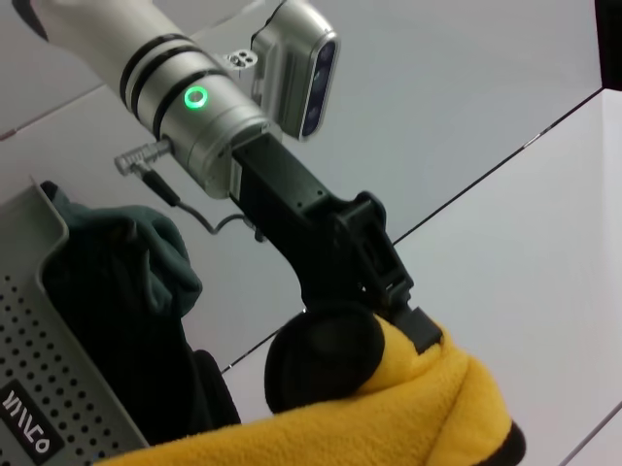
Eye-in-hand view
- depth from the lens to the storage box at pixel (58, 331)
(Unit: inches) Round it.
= 16
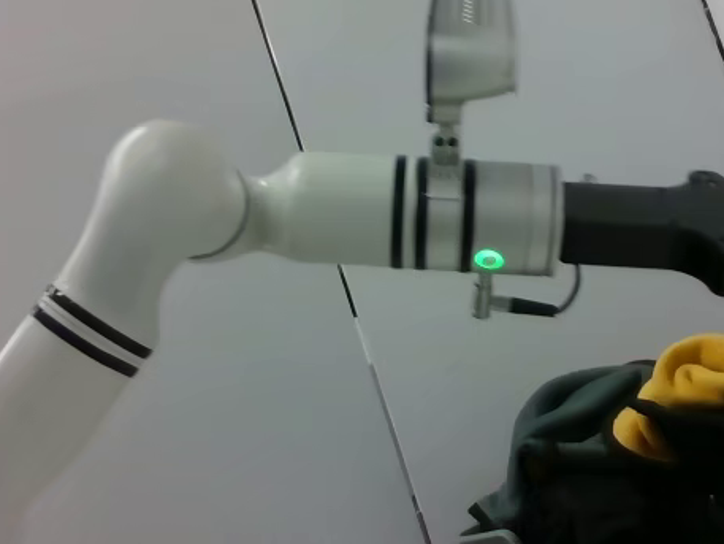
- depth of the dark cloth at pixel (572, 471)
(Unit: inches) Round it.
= 24
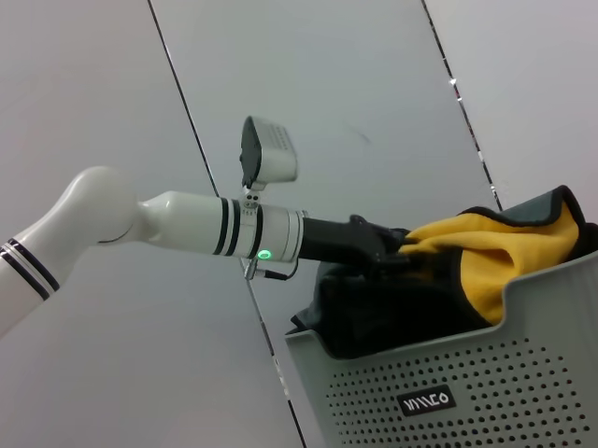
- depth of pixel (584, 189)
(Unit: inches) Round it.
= 28
